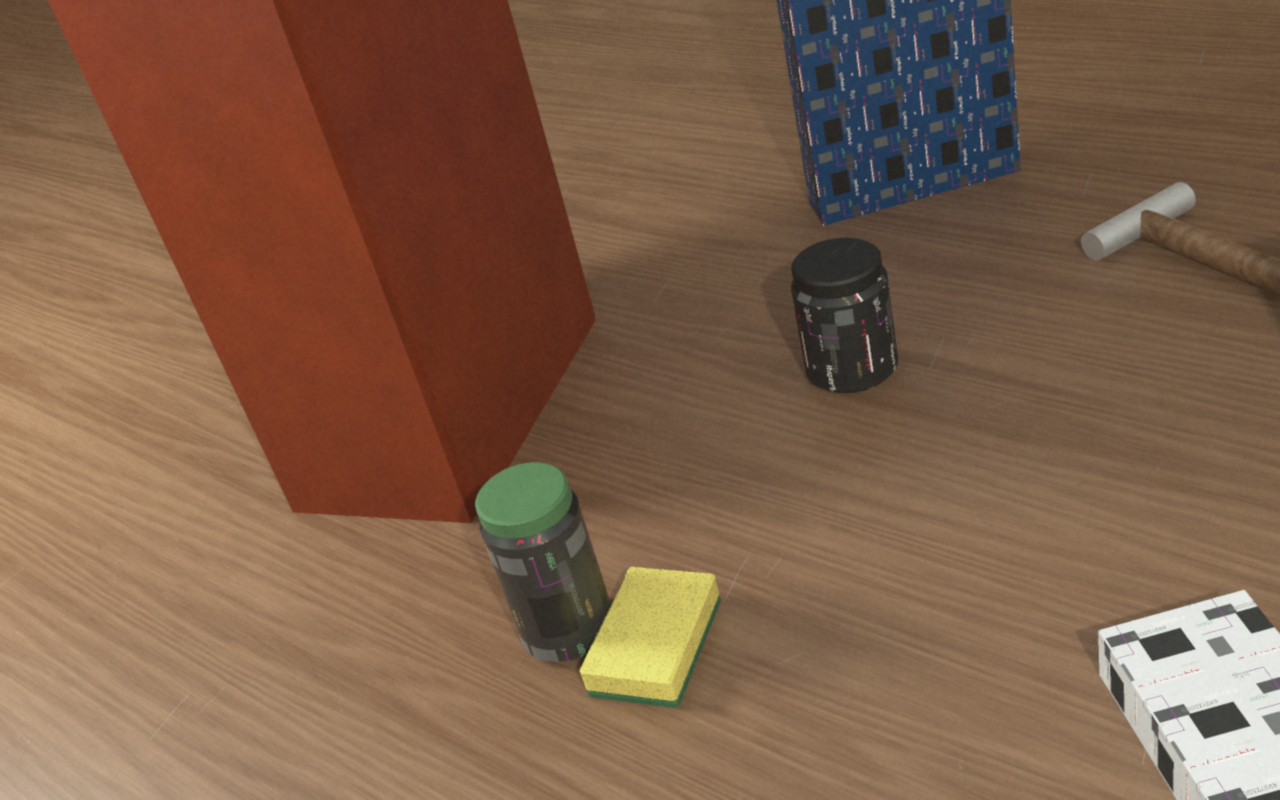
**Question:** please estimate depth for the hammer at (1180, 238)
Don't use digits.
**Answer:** One hundred fourteen centimetres.

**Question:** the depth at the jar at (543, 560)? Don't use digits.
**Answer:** Eighty-six centimetres.

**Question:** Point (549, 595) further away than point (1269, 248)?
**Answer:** Nope.

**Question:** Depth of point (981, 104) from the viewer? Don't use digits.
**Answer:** One hundred twenty-eight centimetres.

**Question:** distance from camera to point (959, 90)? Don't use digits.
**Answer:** One hundred twenty-seven centimetres.

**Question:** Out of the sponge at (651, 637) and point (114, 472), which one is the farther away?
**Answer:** Point (114, 472).

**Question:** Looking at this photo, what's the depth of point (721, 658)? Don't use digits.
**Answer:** Ninety centimetres.

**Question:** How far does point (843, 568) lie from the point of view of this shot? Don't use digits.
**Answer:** Ninety-four centimetres.

